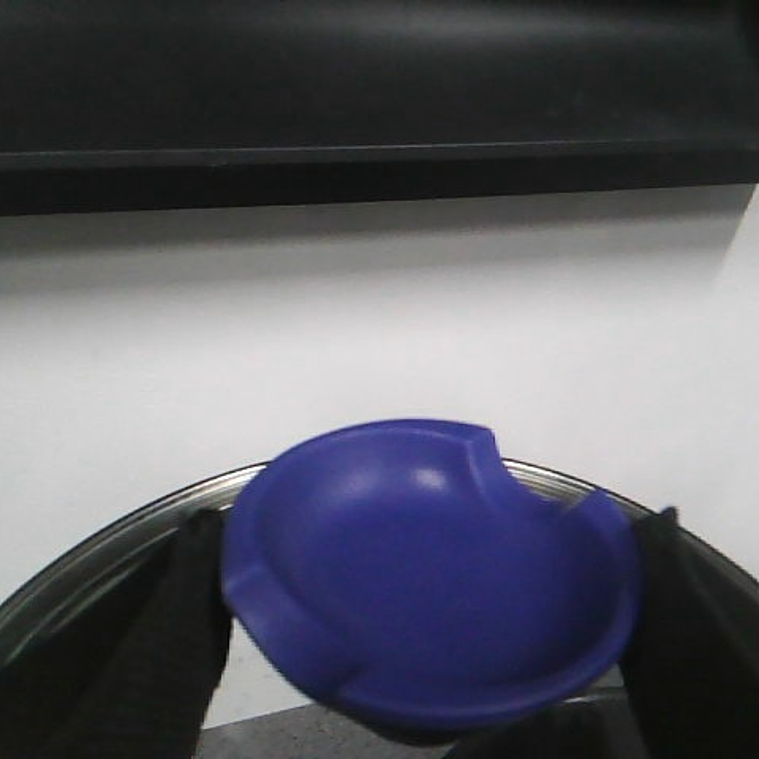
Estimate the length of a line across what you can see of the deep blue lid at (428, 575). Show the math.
True size ≈ 5.5 cm
Edges: (223, 575), (638, 575)
Apparent size = 638 - 223 = 415 px
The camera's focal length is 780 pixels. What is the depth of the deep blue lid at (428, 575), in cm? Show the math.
Distance from the camera = focal length × true size / apparent size = 780 × 5.5 / 415 = 10.3 cm
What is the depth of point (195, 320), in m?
0.38
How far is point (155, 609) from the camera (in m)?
0.09
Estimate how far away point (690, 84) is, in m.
0.38
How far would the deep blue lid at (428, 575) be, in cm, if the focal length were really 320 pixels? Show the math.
Distance from the camera = focal length × true size / apparent size = 320 × 5.5 / 415 = 4.2 cm
